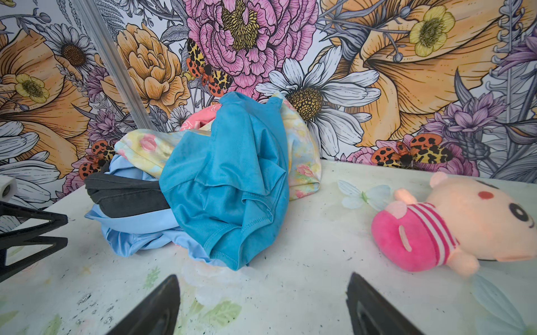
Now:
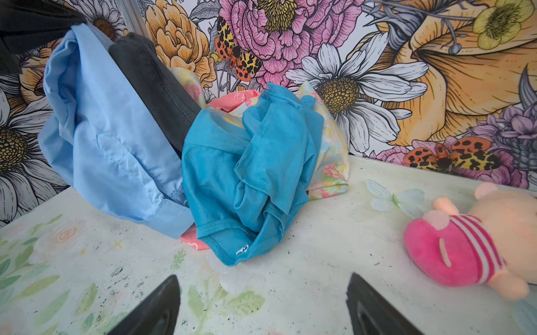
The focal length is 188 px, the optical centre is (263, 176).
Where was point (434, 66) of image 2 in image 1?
[383, 73]
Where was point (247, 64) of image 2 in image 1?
[218, 80]
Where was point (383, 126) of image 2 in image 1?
[349, 130]
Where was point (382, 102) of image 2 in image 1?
[344, 108]
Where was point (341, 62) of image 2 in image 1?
[304, 74]
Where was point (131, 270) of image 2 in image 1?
[100, 295]
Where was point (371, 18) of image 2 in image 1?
[324, 34]
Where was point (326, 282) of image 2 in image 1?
[302, 283]
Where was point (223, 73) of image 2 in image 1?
[197, 90]
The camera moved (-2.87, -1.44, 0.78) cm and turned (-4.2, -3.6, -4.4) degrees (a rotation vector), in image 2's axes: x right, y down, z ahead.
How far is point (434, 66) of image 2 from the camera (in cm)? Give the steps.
Match in image 1: (383, 73)
Lens distortion: small, but non-square pixels can throw off triangulation
Depth by eye ≈ 34.2 cm
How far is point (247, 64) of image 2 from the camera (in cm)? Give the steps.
Match in image 1: (218, 80)
Lens distortion: small, but non-square pixels can throw off triangulation
Depth by eye ≈ 52.1 cm
